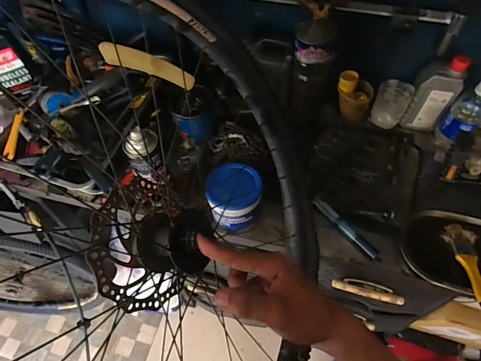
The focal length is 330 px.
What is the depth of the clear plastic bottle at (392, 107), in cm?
75.0
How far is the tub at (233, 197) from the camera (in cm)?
62.9
